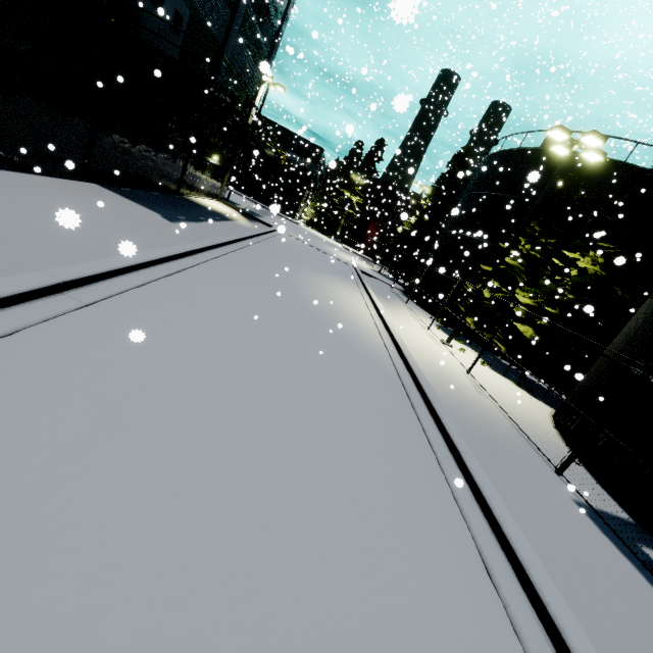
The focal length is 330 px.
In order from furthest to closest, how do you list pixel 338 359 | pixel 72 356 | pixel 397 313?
pixel 397 313
pixel 338 359
pixel 72 356

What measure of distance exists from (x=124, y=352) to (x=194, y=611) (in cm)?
341

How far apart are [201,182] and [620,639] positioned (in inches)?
1034

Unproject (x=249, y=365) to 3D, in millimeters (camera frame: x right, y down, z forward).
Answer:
(-1393, 710, 5902)

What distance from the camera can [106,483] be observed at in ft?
9.64

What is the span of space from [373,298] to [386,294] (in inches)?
288

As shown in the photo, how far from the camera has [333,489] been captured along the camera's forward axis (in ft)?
13.5

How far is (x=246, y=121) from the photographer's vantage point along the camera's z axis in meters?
16.6

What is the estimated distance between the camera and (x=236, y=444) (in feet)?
13.3

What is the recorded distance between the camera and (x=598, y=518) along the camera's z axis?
6.62 meters

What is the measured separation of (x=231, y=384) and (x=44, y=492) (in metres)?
2.64

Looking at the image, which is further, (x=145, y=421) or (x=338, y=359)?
(x=338, y=359)

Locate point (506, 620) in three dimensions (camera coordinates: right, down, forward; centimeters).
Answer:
(197, 322, 357)

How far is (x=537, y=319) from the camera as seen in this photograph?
15.5 meters

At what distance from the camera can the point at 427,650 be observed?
2.92m

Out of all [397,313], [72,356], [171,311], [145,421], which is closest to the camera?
[145,421]

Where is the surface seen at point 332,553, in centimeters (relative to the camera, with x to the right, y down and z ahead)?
(6, 231, 332)

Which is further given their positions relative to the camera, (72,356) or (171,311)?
(171,311)

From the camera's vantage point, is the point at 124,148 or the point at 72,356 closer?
the point at 72,356

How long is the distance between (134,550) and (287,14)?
31.9 m

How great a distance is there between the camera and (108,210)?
10.2 metres

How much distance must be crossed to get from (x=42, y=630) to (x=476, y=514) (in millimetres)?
5041

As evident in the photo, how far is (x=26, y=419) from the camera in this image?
3.11m
